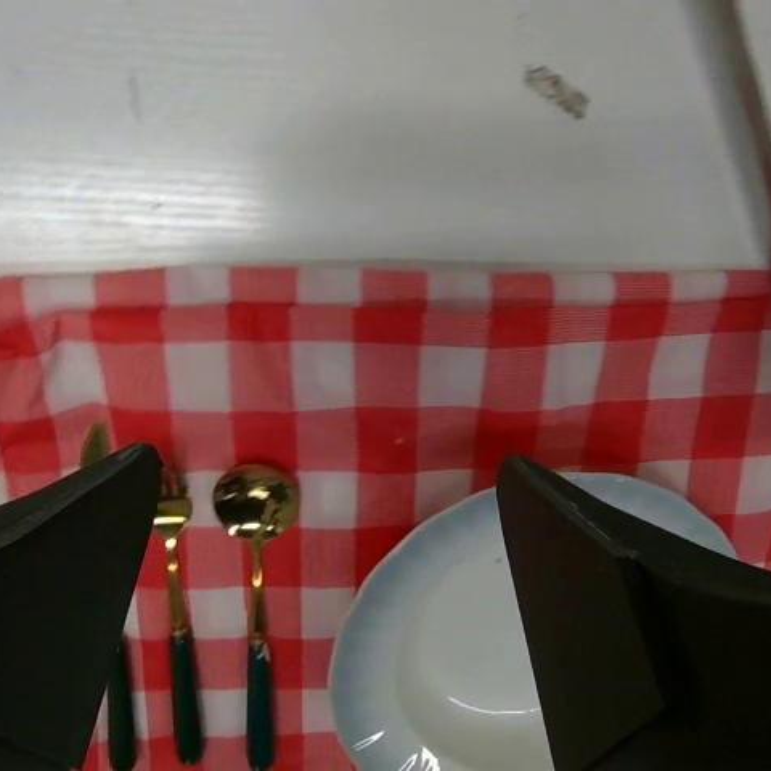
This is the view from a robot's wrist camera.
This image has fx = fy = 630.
<question>What side-to-side motion aligns the claw with the plate at (x=431, y=673)? A rough figure will do. Answer in a sentence.</question>
<answer>My estimate is 0.05m right.</answer>
<question>The plate at (x=431, y=673) is how far from the camera? A rough figure will do. Answer in a sentence.</question>
<answer>The plate at (x=431, y=673) sits about 0.33m away.</answer>
